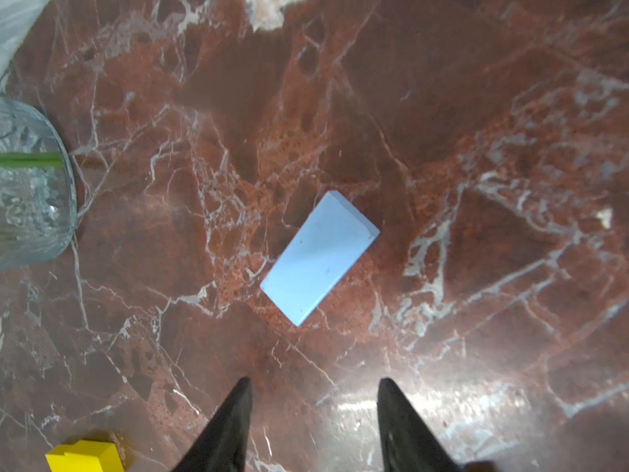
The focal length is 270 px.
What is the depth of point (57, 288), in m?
0.24
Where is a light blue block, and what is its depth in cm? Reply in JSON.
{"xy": [336, 235], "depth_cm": 12.0}
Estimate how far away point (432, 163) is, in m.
0.12
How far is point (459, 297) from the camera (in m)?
0.12
